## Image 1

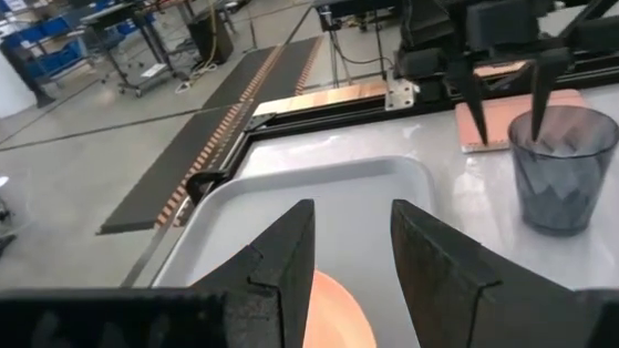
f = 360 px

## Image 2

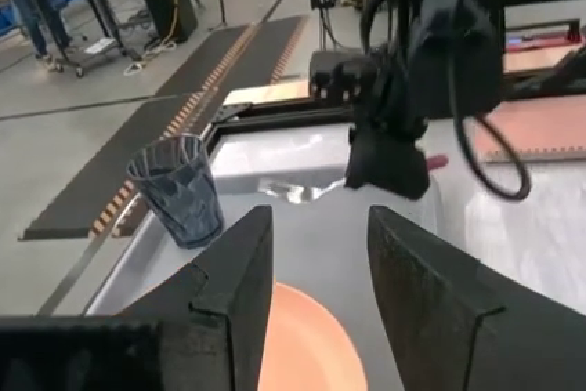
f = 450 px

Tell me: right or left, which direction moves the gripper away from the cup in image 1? left
